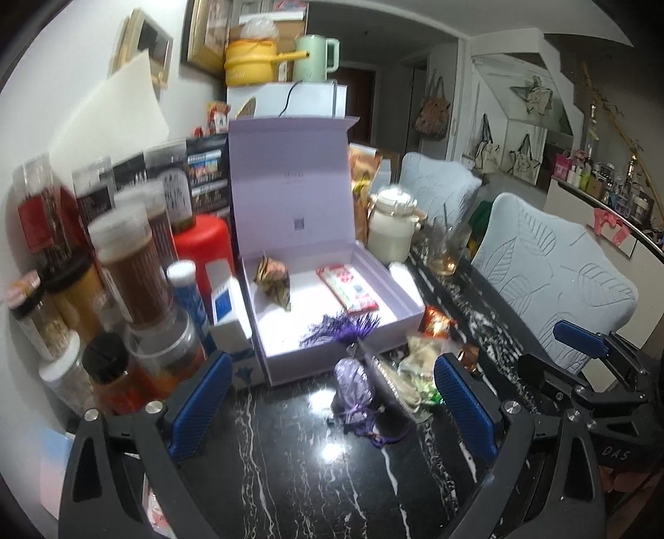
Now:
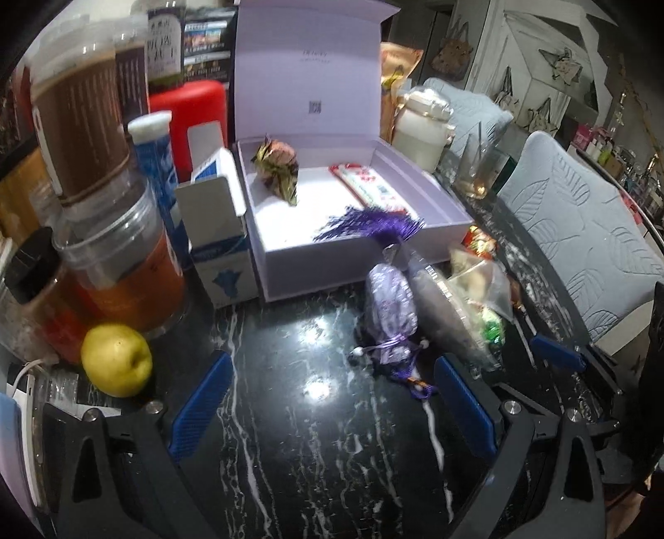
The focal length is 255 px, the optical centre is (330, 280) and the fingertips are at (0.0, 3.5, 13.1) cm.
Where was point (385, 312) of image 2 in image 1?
[346, 391]
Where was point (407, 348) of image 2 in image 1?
[365, 413]
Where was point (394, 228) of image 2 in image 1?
[354, 332]
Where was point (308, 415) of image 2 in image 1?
[300, 456]
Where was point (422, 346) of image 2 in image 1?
[379, 411]
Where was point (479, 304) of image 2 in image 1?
[430, 375]
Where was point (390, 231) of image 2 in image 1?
[351, 335]
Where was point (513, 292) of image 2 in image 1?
[468, 358]
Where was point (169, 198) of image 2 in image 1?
[200, 319]
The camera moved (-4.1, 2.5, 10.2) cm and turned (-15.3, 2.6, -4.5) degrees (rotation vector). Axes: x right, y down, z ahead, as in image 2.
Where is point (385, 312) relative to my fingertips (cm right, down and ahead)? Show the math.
Match in image 1: (346, 391)
Lens distortion: small
Corrected for the turn = (346, 391) rotated by (15.3, -2.6, 4.5) degrees = (328, 317)
Disparity in x = 328 - 385 = -57 px
Pixels from centre = 328 - 330 = -2 px
Depth = (focal length × move right - pixels from centre × move ahead) / disparity = (255 × (-4.1) - (-2) × 10.2) / (-57) = (-1045.5 - (-20.4)) / (-57) = -1025.1 / (-57) = 18.0 cm
Right of the camera = (x - centre x) × depth / focal length = (385 - 330) × 18.0 / 255 = 3.9 cm
Down from the camera = (y - centre y) × depth / focal length = (312 - 280) × 18.0 / 255 = 2.3 cm
From the fingertips = (right, down, depth) - fingertips = (3.9, 2.3, 18.0) - (0.0, 3.5, 13.1) = (3.9, -1.2, 4.9) cm
Between the fingers? no
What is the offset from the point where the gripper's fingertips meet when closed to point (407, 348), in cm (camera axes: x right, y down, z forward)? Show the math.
Match in image 1: (365, 413)
Lens distortion: significant, but it mostly cancels in the depth
Corrected for the turn = (365, 413) rotated by (15.3, -2.6, 4.5) degrees = (344, 337)
Disparity in x = 344 - 407 = -63 px
Pixels from centre = 344 - 330 = 14 px
Depth = (focal length × move right - pixels from centre × move ahead) / disparity = (255 × (-4.1) - 14 × 10.2) / (-63) = (-1045.5 - 142.8) / (-63) = -1188.3 / (-63) = 18.9 cm
Right of the camera ≈ 6.0 cm
Down from the camera ≈ 5.4 cm
From the fingertips = (right, down, depth) - fingertips = (6.0, 5.4, 18.9) - (0.0, 3.5, 13.1) = (6.0, 1.9, 5.8) cm
Between the fingers? no
